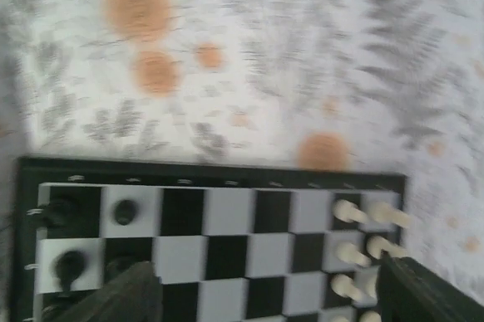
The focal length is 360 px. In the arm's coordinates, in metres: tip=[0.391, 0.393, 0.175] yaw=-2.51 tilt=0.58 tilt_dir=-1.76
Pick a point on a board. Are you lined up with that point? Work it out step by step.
Board: at (237, 231)
Spot straight below the gripper: (180, 194)
Gap right in the picture ≈ 0.038 m
Gap up in the picture ≈ -0.029 m
Picture right, in the arm's axes = (cos(yaw), sin(yaw)) = (cos(-2.51), sin(-2.51)) = (-0.807, -0.590)
Picture up, in the arm's axes = (-sin(yaw), cos(yaw)) = (0.590, -0.807)
Move = gap right × picture right + gap up × picture up = 0.038 × (-0.807, -0.590) + (-0.029) × (0.590, -0.807) = (-0.048, 0.001) m
Target = tip + move = (0.391, 0.393) + (-0.048, 0.001) = (0.343, 0.394) m
Distance to move = √((-0.048)² + 0.001²) = 0.048 m
Lined up (within 0.02 m)? 0.048 ≥ 0.02, so no
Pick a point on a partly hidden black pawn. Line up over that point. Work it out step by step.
Partly hidden black pawn: at (70, 265)
Spot straight below the gripper: (180, 194)
Gap right in the picture ≈ -0.065 m
Gap up in the picture ≈ -0.037 m
Picture right, in the arm's axes = (cos(yaw), sin(yaw)) = (cos(-2.51), sin(-2.51)) = (-0.807, -0.590)
Picture up, in the arm's axes = (-sin(yaw), cos(yaw)) = (0.590, -0.807)
Move = gap right × picture right + gap up × picture up = -0.065 × (-0.807, -0.590) + (-0.037) × (0.590, -0.807) = (0.031, 0.068) m
Target = tip + move = (0.391, 0.393) + (0.031, 0.068) = (0.422, 0.461) m
Distance to move = √(0.031² + 0.068²) = 0.075 m
Lined up before the move (within 0.02 m)? 0.075 ≥ 0.02, so no
